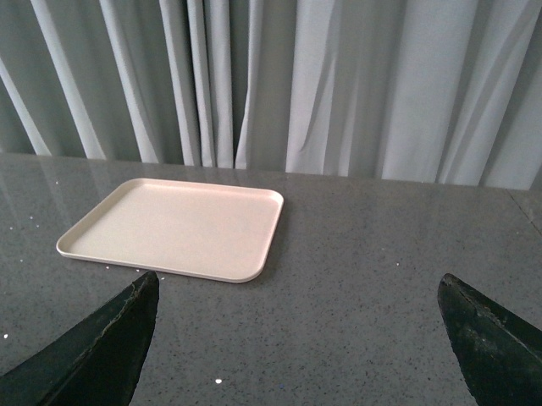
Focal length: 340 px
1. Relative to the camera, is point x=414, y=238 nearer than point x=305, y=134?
yes
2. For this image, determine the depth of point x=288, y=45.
The camera is 569 mm from point x=288, y=45.
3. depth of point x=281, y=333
That's 365 mm.
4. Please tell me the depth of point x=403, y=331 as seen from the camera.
Around 367 mm.
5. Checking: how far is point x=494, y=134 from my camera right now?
The depth is 562 mm.
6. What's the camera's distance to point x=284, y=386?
That's 316 mm.
